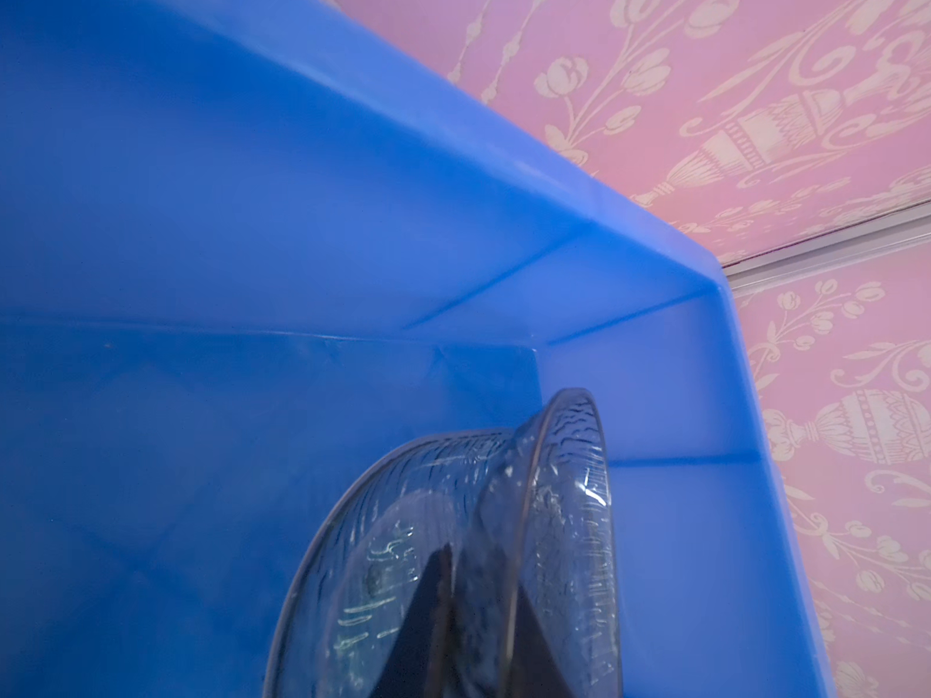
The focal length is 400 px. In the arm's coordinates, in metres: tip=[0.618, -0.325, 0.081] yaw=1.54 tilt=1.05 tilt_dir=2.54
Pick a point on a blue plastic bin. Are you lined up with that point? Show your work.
Blue plastic bin: at (118, 379)
Where the gripper would land if lowered straight down: (366, 548)
Gap right in the image ≈ -0.072 m
Gap up in the image ≈ 0.041 m
Image right, in the arm's axes = (cos(yaw), sin(yaw)) = (cos(1.54), sin(1.54)) = (0.031, 1.000)
Image up, in the arm's axes = (-sin(yaw), cos(yaw)) = (-1.000, 0.031)
Move = gap right × image right + gap up × image up = -0.072 × (0.031, 1.000) + 0.041 × (-1.000, 0.031) = (-0.043, -0.071) m
Goal = tip + move = (0.618, -0.325) + (-0.043, -0.071) = (0.575, -0.396) m
Length of the move = √((-0.043)² + (-0.071)²) = 0.083 m
Lined up (within 0.02 m)? 0.083 ≥ 0.02, so no
